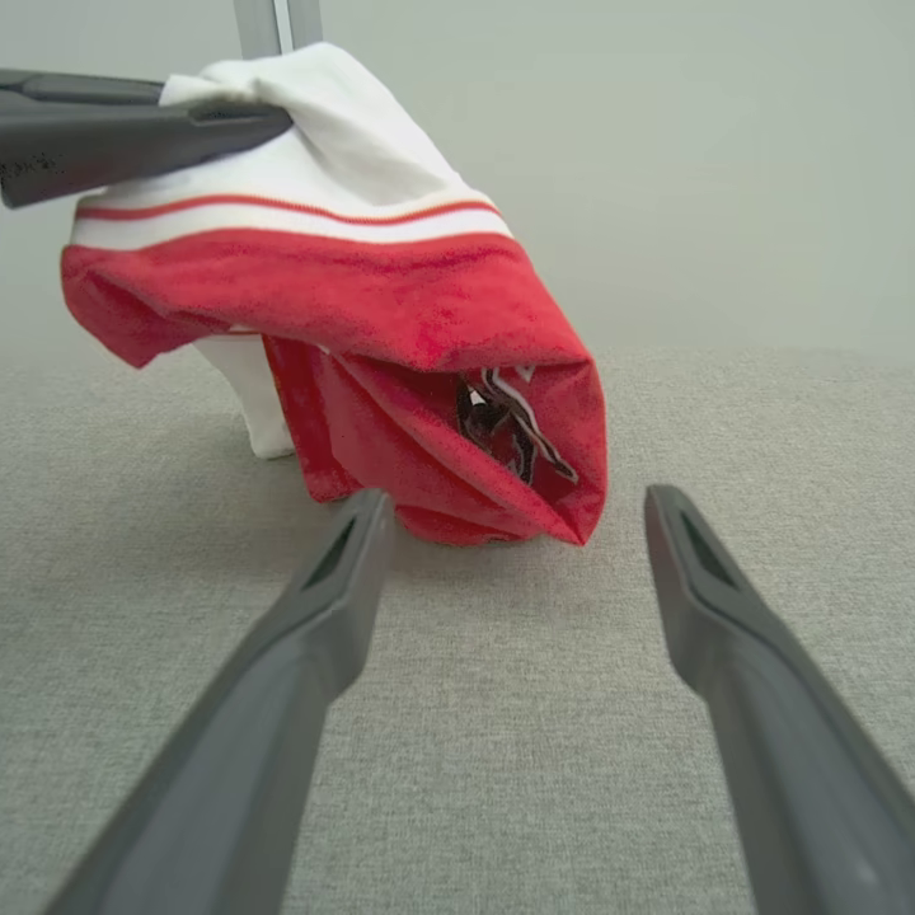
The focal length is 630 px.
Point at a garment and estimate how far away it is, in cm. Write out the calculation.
Position in the image: (322, 243)
Edge pixels: (185, 170), (607, 475)
Size in the image = sqrt((607 - 185)**2 + (475 - 170)**2) = 521 px
Actual size ~ 16.2 cm
Distance from the camera = focal length * actual size / size in the image = 630 * 16.2 / 521 = 19.6 cm
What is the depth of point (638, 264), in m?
0.744
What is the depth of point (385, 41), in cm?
62.2
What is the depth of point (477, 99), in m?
0.650
